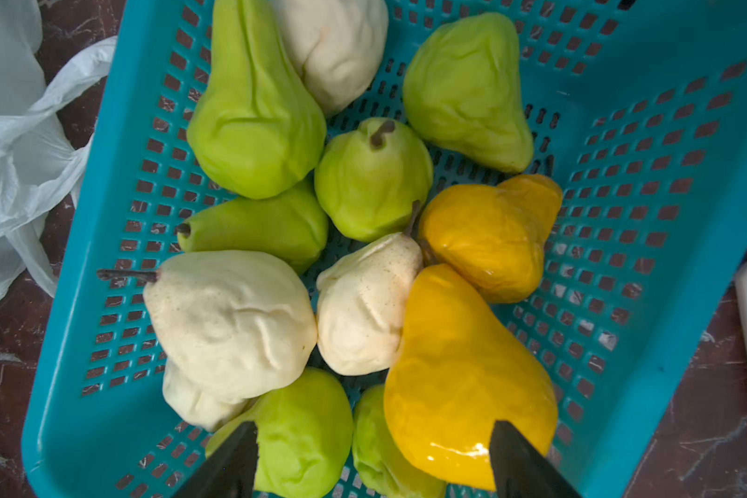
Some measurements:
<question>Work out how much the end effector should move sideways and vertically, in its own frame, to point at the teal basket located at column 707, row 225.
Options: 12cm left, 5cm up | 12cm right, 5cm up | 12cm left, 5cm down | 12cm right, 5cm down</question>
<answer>12cm right, 5cm up</answer>
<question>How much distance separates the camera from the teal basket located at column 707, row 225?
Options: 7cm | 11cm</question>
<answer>11cm</answer>
